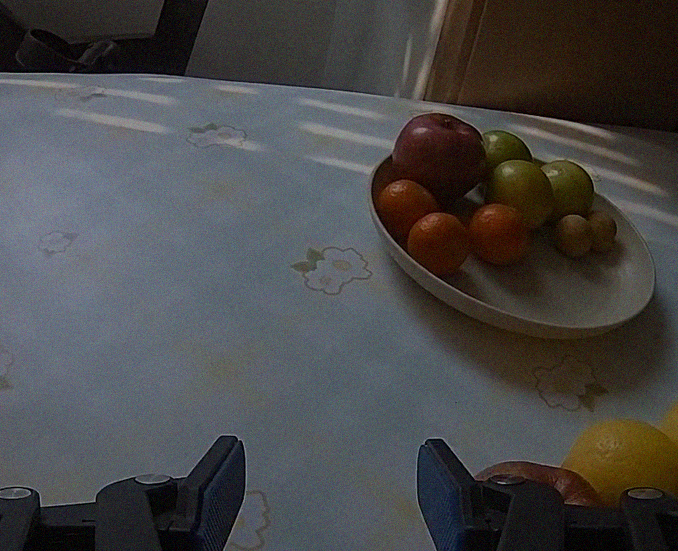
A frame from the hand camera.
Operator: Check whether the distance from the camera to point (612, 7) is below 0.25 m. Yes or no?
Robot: no
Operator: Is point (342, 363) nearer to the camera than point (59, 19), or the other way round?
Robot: Closer: point (342, 363)
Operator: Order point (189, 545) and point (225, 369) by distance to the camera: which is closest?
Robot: point (189, 545)
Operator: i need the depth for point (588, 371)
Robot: Point (588, 371) sits about 0.337 m away.
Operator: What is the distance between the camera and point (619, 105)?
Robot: Maybe 0.666 m.
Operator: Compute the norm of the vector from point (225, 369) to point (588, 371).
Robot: It comes to 0.201 m.
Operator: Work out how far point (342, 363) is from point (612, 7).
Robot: Around 0.512 m, point to point.
